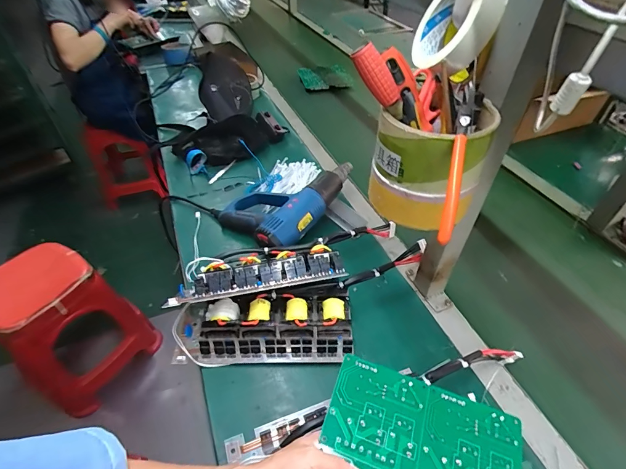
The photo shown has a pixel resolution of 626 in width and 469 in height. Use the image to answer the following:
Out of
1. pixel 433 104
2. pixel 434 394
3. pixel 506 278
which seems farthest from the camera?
pixel 506 278

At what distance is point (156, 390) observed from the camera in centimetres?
124.9

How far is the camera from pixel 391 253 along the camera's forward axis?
72.7 centimetres

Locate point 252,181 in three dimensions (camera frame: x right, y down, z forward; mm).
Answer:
(-154, -134, 882)

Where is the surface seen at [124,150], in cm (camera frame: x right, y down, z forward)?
(-99.8, -44.6, 184.3)

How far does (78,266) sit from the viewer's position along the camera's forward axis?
3.380ft

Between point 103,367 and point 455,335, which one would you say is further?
point 103,367

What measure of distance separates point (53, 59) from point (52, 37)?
0.407 feet

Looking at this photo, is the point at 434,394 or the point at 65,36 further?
the point at 65,36

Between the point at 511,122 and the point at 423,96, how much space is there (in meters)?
0.106

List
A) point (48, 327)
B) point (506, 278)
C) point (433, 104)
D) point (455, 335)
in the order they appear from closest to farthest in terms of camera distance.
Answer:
point (433, 104) → point (455, 335) → point (506, 278) → point (48, 327)

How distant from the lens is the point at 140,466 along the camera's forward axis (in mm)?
346

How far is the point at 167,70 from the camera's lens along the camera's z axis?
4.553 ft

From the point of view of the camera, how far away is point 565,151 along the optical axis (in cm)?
97.4

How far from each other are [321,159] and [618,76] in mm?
782

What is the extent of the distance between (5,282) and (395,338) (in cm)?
111.8

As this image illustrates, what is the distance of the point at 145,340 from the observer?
1.287 m

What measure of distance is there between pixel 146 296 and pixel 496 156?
1469 mm

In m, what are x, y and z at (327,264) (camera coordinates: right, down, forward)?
(0.024, 0.051, 0.578)

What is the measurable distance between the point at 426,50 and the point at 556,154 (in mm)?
772

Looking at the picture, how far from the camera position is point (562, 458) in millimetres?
460

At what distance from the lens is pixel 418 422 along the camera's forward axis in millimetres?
347

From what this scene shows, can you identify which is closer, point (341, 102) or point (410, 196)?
point (410, 196)
